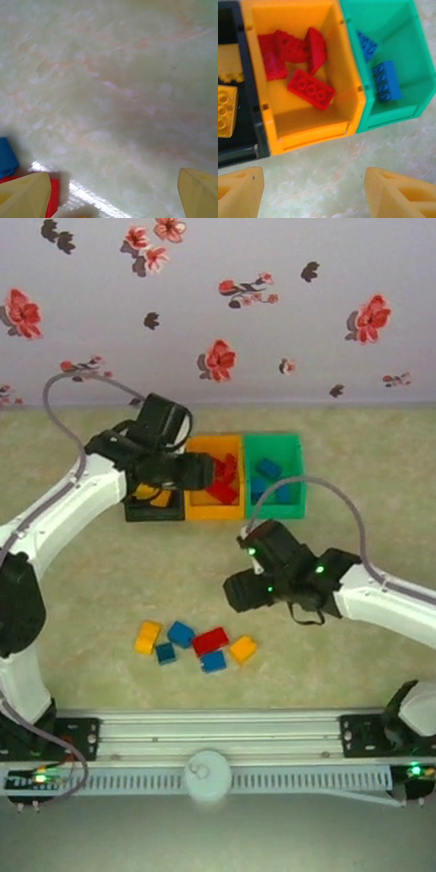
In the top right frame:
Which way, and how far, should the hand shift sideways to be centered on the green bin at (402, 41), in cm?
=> Right: 13.9 cm
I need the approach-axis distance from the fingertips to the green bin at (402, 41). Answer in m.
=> About 0.231 m
